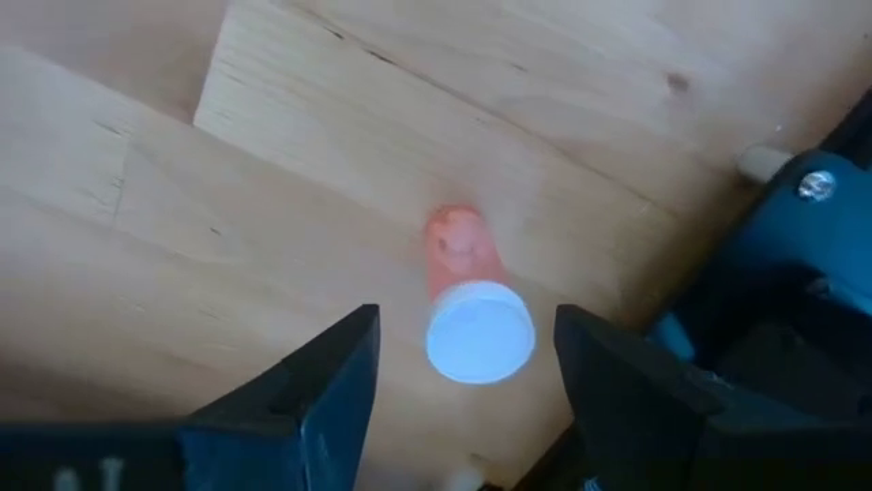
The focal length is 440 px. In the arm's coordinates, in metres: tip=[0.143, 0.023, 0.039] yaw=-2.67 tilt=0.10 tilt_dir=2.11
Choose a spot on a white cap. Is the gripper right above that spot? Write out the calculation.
White cap: pixel (466, 307)
Going straight down, the gripper lands at: (476, 317)
Gap right in the picture ≈ -0.003 m
Gap up in the picture ≈ 0.011 m
Picture right, in the arm's axes = (cos(yaw), sin(yaw)) = (cos(-2.67), sin(-2.67)) = (-0.891, -0.454)
Picture up, in the arm's axes = (-sin(yaw), cos(yaw)) = (0.454, -0.891)
Move = gap right × picture right + gap up × picture up = -0.003 × (-0.891, -0.454) + 0.011 × (0.454, -0.891) = (0.008, -0.008) m
Goal = tip + move = (0.143, 0.023) + (0.008, -0.008) = (0.151, 0.015) m
Distance to move = √(0.008² + (-0.008)²) = 0.011 m
Lined up (within 0.02 m)? 0.011 < 0.02, so yes
